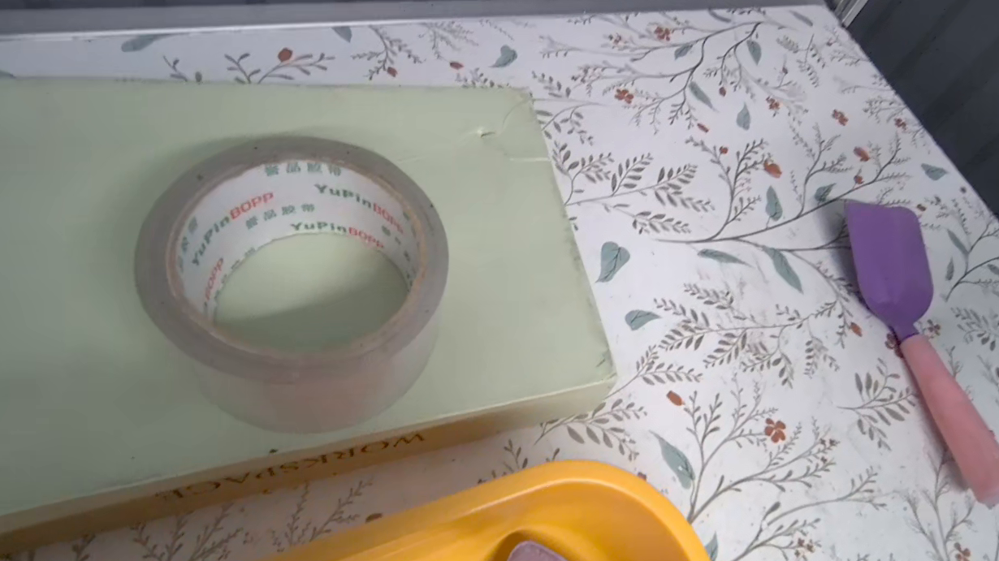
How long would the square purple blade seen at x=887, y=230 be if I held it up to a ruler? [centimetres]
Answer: Probably 9.1 cm.
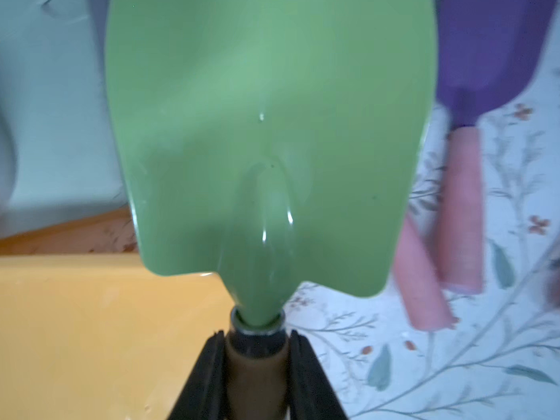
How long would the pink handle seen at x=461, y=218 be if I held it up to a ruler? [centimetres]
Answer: Probably 10.3 cm.
